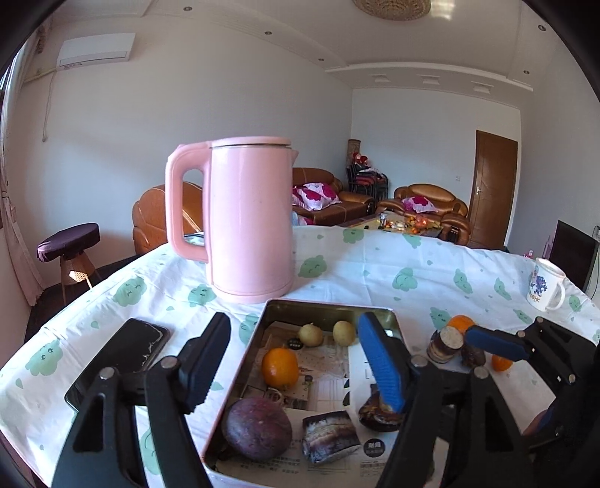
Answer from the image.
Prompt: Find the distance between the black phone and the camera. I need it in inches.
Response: 7.1 inches

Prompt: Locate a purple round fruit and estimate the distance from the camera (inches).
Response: (257, 428), 4.5 inches

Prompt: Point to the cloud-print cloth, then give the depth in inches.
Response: (375, 270), 16.1 inches

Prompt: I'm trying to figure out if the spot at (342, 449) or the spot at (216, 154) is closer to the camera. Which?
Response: the spot at (342, 449)

